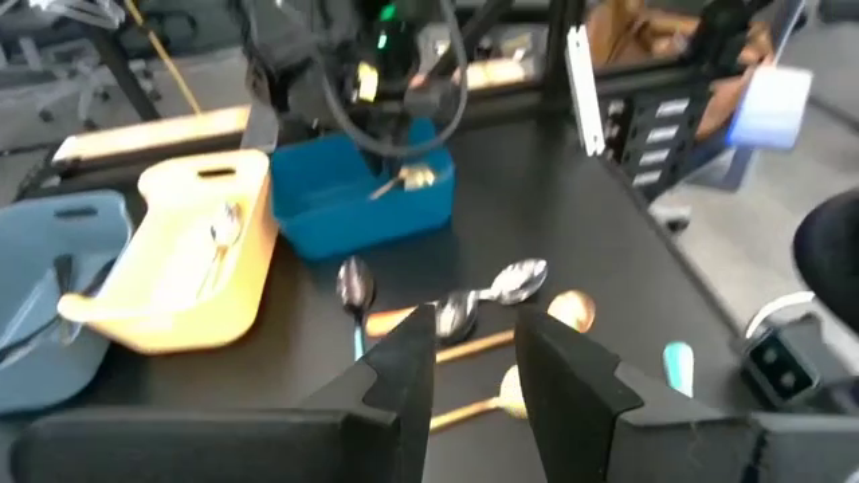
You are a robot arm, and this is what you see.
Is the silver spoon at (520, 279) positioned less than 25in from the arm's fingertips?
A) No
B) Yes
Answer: B)
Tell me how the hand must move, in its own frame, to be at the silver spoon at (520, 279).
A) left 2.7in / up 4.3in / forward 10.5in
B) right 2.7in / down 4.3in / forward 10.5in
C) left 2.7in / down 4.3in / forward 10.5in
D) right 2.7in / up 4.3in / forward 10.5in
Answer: B)
